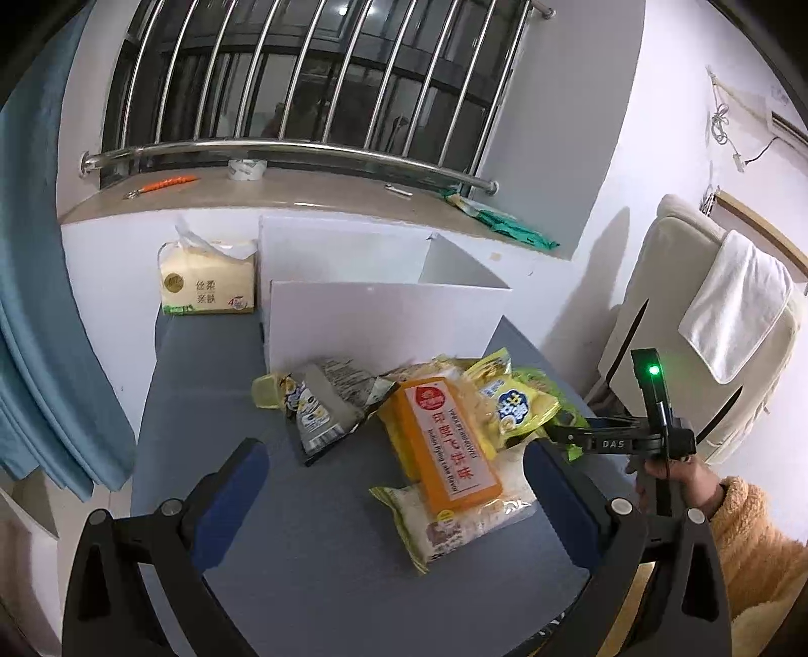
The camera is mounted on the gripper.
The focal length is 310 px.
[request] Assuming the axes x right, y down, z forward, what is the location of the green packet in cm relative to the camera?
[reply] (27.4, -29.7, 68.0)
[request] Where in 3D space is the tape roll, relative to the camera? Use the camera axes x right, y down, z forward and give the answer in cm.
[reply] (-33.9, -40.4, 55.1)
